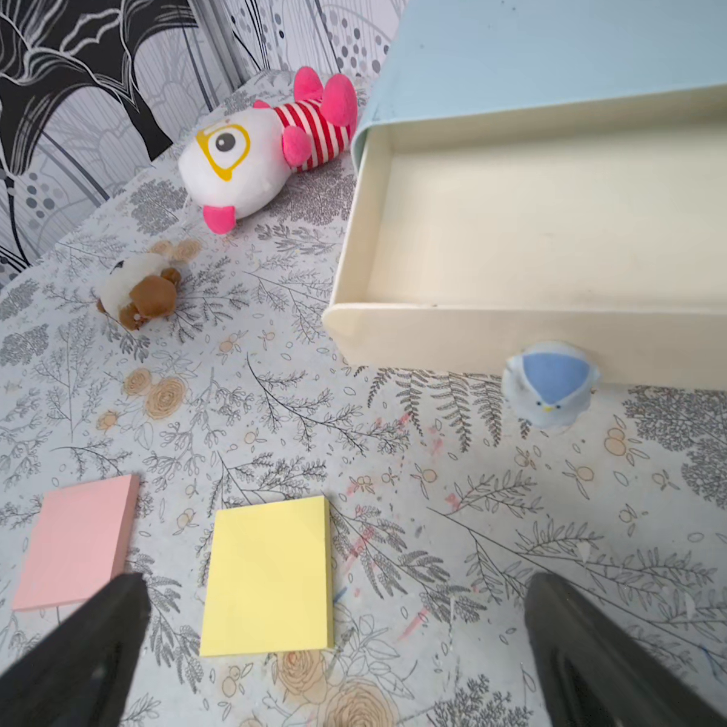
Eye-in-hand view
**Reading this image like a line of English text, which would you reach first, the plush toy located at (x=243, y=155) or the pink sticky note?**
the pink sticky note

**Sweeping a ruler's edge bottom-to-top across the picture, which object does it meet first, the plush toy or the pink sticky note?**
the pink sticky note

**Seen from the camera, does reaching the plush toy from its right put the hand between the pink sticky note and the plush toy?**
no

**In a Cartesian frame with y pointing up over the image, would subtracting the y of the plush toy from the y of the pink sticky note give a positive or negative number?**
negative

